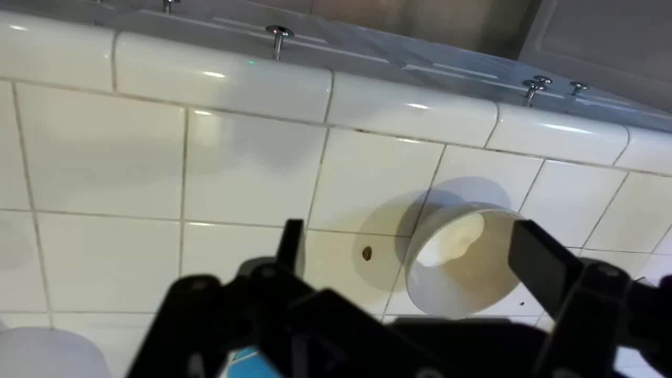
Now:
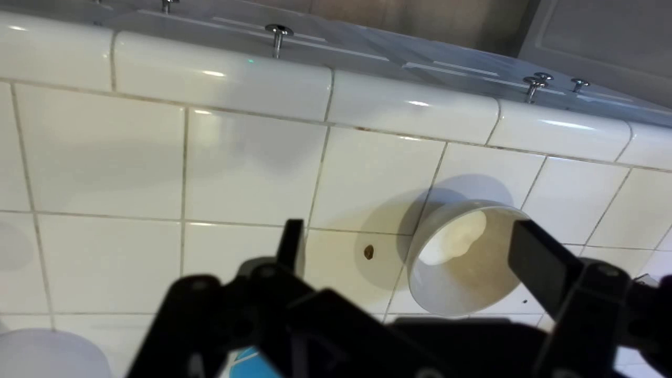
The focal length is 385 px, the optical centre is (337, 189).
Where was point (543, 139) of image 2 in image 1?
[541, 142]
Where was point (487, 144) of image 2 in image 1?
[485, 147]
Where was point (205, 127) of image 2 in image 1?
[205, 128]
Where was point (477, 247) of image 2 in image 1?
[475, 249]
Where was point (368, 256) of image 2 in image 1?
[367, 257]
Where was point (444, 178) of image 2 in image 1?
[443, 180]
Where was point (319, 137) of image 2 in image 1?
[319, 138]
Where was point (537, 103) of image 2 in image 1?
[536, 107]
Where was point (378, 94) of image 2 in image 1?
[378, 96]
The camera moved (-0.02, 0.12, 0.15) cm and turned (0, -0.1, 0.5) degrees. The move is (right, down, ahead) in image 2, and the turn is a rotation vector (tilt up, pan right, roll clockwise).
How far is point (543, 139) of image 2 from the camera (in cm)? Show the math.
In image 1: (541, 142)
Lens distortion: small
Corrected for the turn = (541, 142) rotated by (0, 0.1, -0.5) degrees = (541, 140)
Parallax in x = 541 − 543 = -2 px, too small to triangulate
Depth by eye ≈ 36.9 cm
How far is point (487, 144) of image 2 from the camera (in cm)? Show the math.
In image 1: (485, 147)
Lens distortion: small
Corrected for the turn = (485, 147) rotated by (0, 0.1, -0.5) degrees = (485, 146)
Parallax in x = 485 − 487 = -2 px, too small to triangulate
Depth by eye ≈ 35.9 cm
